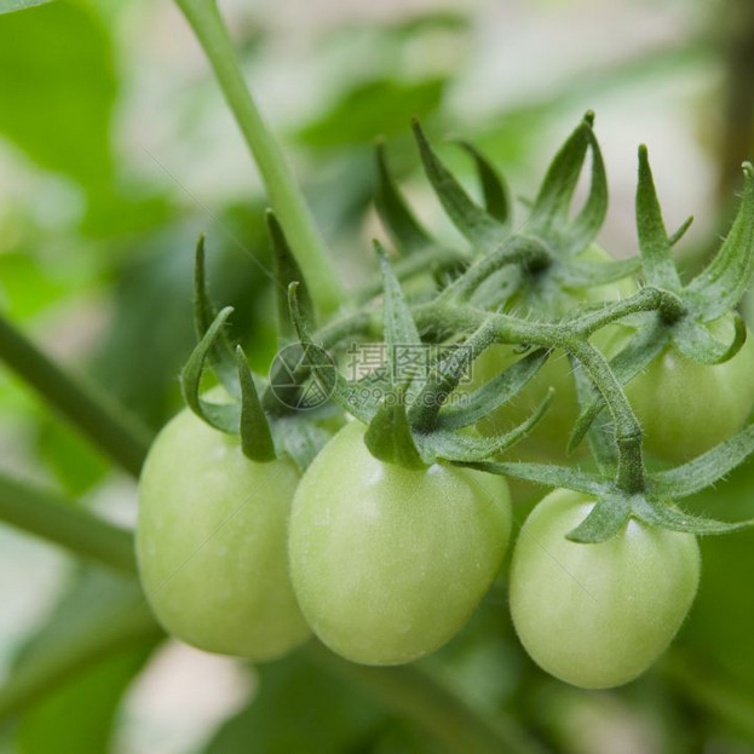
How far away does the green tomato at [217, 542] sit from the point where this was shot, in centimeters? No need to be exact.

About 28 cm from the camera.

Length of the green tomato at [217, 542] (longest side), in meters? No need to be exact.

close to 0.04 m

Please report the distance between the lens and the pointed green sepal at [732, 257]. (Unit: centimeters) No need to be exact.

Roughly 26 cm from the viewpoint.

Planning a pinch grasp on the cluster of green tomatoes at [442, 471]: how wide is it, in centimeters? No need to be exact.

9 cm wide.

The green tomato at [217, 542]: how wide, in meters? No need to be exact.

I'd estimate 0.02 m.

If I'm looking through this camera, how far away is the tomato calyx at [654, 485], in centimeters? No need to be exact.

The depth is 26 cm.

